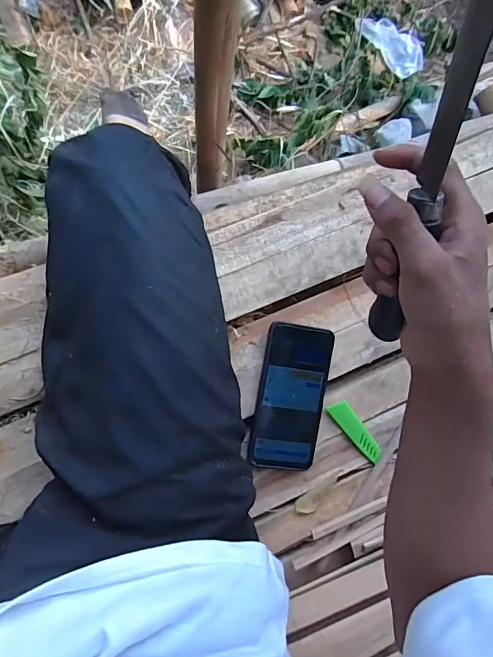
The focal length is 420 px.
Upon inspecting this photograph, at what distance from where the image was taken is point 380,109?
140.1cm

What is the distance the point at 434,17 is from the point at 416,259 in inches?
63.74

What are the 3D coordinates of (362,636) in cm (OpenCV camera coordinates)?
(11.7, 31.2, 43.1)

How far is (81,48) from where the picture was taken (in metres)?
1.209

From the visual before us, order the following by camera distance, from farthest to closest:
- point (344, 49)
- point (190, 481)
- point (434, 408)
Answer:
point (344, 49) > point (190, 481) > point (434, 408)

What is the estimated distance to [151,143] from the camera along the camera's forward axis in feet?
1.405

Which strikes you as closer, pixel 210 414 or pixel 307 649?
pixel 210 414

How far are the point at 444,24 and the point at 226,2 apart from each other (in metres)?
1.448

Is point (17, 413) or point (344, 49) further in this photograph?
point (344, 49)

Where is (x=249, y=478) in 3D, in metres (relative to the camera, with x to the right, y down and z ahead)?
(0.003, 0.148, 0.420)

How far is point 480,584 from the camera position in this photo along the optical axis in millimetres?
279

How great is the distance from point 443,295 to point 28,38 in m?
1.439

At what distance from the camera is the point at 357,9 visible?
52.76 inches

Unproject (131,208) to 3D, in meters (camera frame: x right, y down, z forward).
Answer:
(-0.103, -0.107, 0.379)

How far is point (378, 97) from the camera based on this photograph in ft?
4.629

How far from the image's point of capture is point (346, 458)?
530 millimetres

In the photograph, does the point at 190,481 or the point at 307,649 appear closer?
the point at 190,481

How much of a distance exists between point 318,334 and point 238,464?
183 millimetres

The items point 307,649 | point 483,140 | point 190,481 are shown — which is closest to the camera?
point 190,481

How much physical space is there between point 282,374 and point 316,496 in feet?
0.526

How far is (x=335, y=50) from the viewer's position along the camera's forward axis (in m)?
1.384

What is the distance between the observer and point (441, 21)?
1409mm

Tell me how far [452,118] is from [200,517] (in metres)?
0.335
